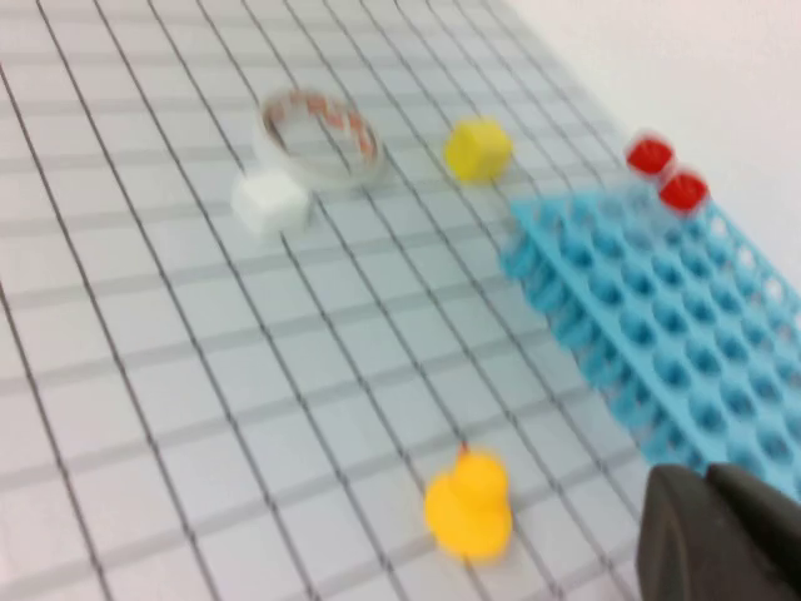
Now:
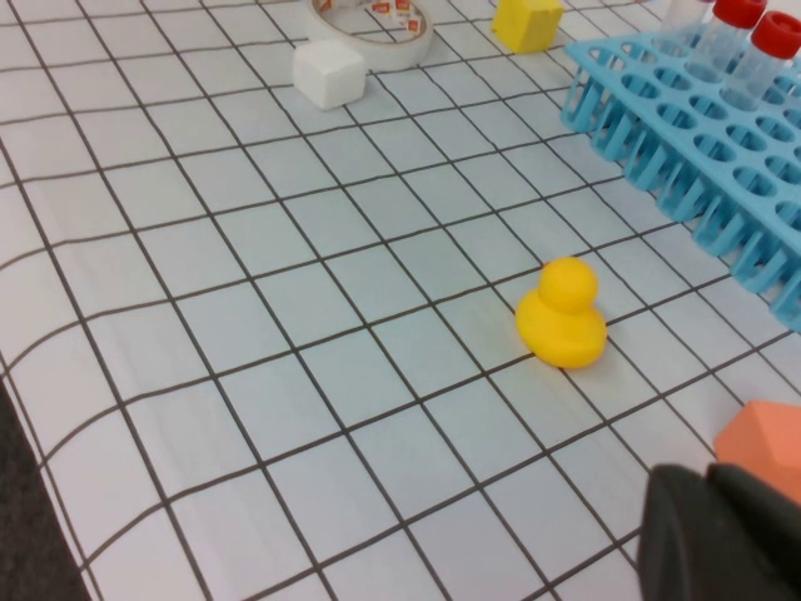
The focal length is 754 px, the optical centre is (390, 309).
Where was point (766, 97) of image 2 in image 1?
[695, 267]
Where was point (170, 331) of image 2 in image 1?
[59, 512]
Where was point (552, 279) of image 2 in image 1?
[465, 476]
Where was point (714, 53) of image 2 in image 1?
[649, 224]
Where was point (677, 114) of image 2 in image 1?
[608, 287]
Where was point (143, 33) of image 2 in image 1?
[78, 135]
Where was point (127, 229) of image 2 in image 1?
[25, 379]
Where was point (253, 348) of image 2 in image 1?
[146, 535]
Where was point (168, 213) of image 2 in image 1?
[75, 362]
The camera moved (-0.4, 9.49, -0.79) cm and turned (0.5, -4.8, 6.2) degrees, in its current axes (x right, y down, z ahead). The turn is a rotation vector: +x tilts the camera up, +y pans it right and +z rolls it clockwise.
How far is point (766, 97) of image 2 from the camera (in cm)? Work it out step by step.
Same point in image 1: (695, 267)
Lens distortion: small
Without the rotation = (695, 267) rotated by (-0.5, 4.8, -6.2) degrees = (765, 235)
Disparity in y = 235 - 97 = 138 px
Pixels from centre = 235 - 309 = -74 px
Depth = (focal length * move down - pixels from centre * move ahead) / disparity = (754 * 9.49 - (-74) * (-0.79)) / 138 = (7155.46 - 58.46) / 138 = 7097 / 138 = 51.4 cm
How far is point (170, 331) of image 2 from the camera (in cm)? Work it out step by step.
Same point in image 1: (59, 512)
Lens distortion: small
Without the rotation = (59, 512) rotated by (-0.5, 4.8, -6.2) degrees = (154, 543)
Disparity in y = 543 - 331 = 212 px
Pixels from centre = 543 - 309 = 234 px
Depth = (focal length * move down - pixels from centre * move ahead) / disparity = (754 * 9.49 - 234 * (-0.79)) / 212 = (7155.46 - (-184.86)) / 212 = 7340.32 / 212 = 34.6 cm
